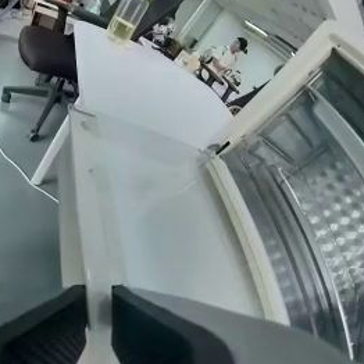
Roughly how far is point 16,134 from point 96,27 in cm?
81.4

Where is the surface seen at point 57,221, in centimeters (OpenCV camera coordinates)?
(-56.3, 19.2, 83.8)

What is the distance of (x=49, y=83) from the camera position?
1.291 m

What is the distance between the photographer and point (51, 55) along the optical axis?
78.1 cm

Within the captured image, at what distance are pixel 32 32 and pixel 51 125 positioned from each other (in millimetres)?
587

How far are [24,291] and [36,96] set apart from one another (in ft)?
4.247

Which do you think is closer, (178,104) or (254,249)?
(254,249)

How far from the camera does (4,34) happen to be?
1538mm

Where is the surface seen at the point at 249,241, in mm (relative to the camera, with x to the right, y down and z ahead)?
(88, 73, 276)

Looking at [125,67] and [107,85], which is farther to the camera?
[125,67]

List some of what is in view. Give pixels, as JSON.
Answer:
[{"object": "door", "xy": [131, 208]}]

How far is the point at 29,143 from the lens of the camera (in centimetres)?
93.1

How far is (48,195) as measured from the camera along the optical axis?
0.866 meters

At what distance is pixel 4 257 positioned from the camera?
23.15 inches

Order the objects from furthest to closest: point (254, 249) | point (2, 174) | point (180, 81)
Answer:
point (2, 174), point (180, 81), point (254, 249)

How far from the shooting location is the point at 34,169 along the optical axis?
0.871 metres

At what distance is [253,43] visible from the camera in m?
6.362

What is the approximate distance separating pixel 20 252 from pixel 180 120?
2.600 ft
